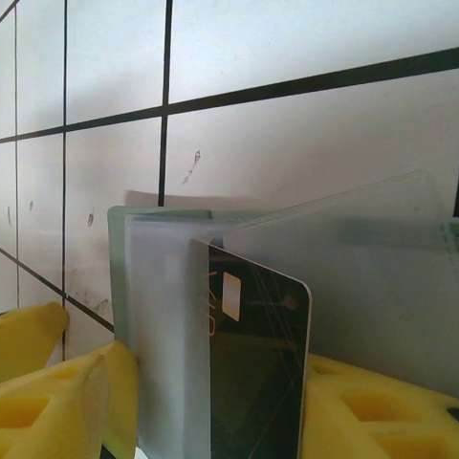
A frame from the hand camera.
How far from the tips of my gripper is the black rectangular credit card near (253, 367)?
0.6 inches
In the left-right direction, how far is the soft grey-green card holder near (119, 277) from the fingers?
Left 1.2 inches
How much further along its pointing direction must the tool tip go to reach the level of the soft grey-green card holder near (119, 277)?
2.5 inches
